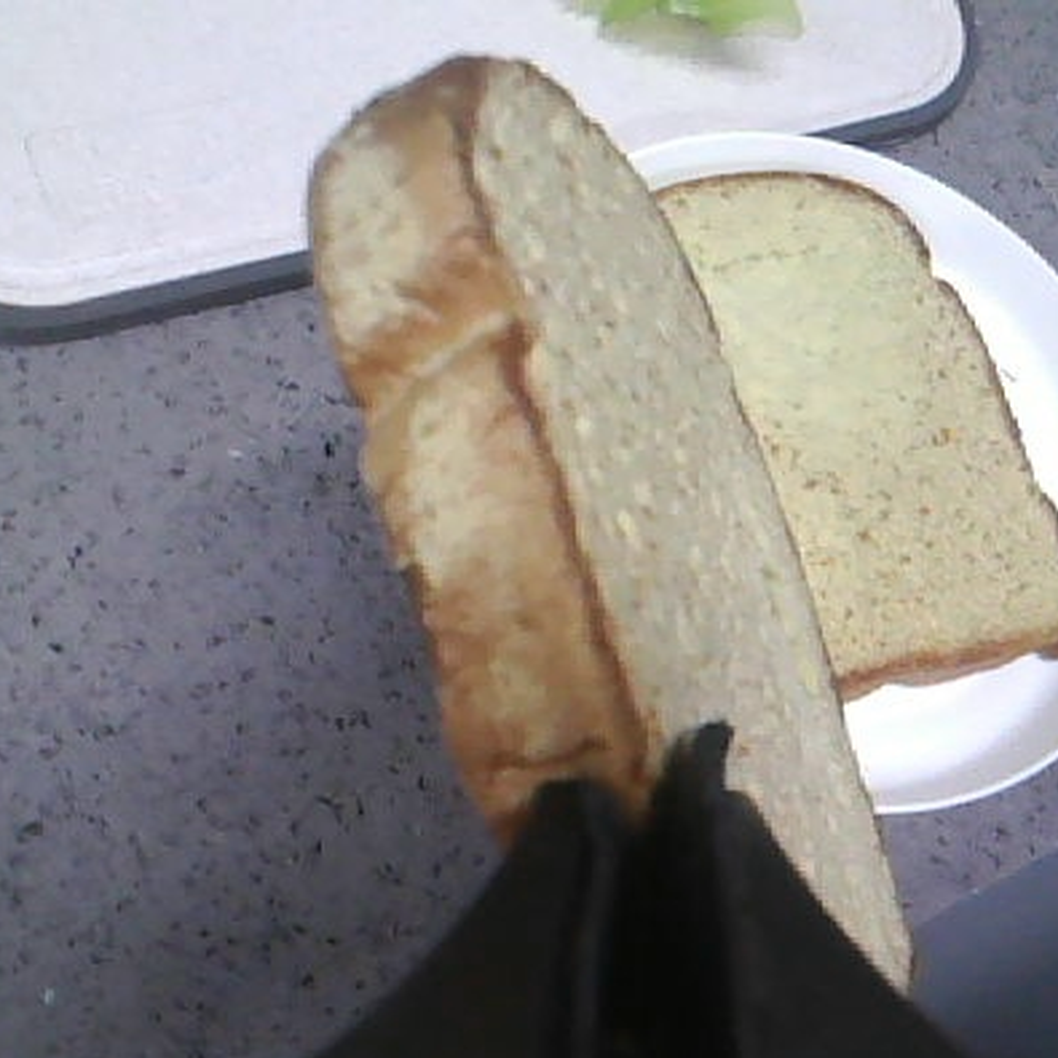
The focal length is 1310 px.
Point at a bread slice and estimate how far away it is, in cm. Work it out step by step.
Pixel: (944, 563)
Endpoints: (799, 174), (980, 667)
Span in the image = sqrt((980 - 799)**2 + (667 - 174)**2) = 525 px
Real span ~ 13.8 cm
Distance = focal length * real span / span in the image = 1310 * 13.8 / 525 = 34.4 cm
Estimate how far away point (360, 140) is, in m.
0.12
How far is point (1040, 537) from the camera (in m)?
0.33
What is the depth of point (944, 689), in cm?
32.2
